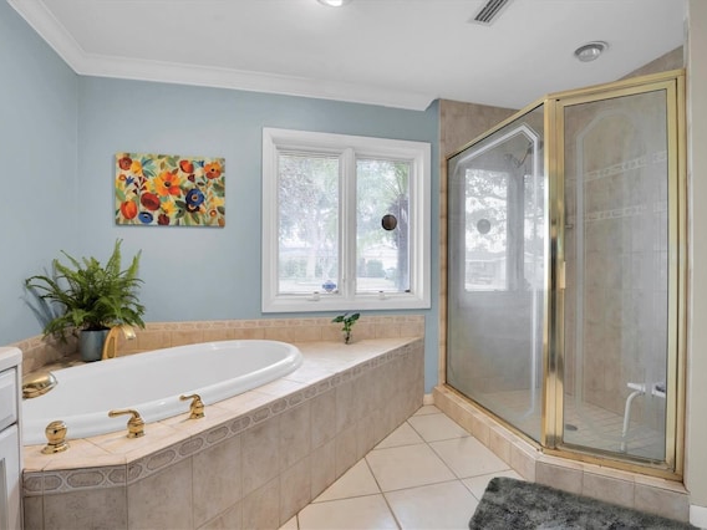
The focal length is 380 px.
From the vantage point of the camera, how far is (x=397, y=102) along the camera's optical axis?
9.50ft

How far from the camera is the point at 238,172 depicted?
266 cm

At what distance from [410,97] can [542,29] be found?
3.34 ft

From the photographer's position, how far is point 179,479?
1.25 metres

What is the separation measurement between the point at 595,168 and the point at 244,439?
6.87 ft

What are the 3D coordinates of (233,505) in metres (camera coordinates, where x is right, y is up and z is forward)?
(-0.44, -0.88, 1.41)

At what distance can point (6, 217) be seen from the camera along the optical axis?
1850 millimetres

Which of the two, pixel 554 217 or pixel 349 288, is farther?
pixel 349 288

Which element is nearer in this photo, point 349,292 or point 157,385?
point 157,385

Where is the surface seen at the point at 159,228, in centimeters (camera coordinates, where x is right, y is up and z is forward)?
(-127, 24, 256)

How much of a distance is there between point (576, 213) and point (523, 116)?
0.63 m

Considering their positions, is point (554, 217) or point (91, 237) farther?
point (91, 237)

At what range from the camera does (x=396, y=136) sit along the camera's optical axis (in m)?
2.95

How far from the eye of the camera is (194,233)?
102 inches

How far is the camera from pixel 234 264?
266 cm

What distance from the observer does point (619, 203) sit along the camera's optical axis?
75.2 inches

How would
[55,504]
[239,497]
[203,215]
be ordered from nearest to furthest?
[55,504], [239,497], [203,215]

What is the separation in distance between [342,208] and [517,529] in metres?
2.16

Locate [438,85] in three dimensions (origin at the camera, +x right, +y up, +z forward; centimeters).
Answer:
(62, 130, 274)

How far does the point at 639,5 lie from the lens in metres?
1.87

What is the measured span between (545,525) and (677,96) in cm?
193

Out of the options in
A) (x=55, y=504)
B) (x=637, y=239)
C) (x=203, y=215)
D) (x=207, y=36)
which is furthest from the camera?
(x=203, y=215)

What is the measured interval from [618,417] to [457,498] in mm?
902
